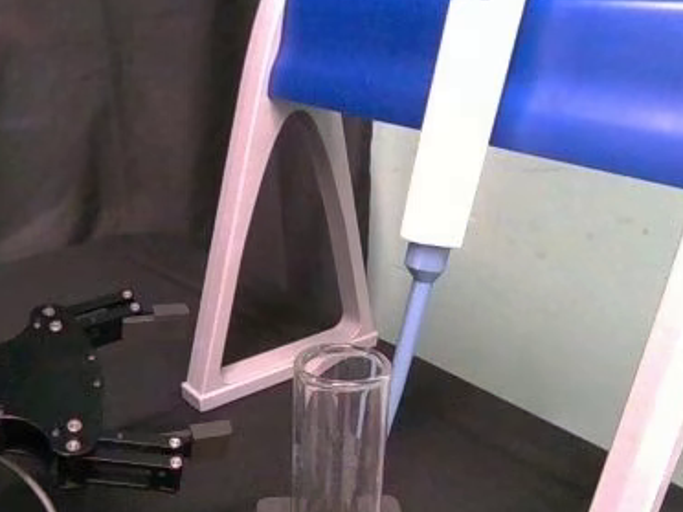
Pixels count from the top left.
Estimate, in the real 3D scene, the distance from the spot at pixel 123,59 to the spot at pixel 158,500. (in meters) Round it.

They're about 0.48 meters apart.

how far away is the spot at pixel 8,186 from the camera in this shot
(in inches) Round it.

27 inches, roughly.

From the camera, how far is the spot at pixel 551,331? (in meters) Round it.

Approximately 0.84 meters.

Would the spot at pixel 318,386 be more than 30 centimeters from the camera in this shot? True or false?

false

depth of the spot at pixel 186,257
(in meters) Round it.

I'd say 0.74 meters.

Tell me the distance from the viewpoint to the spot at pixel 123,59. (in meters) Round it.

I'd say 0.72 meters.

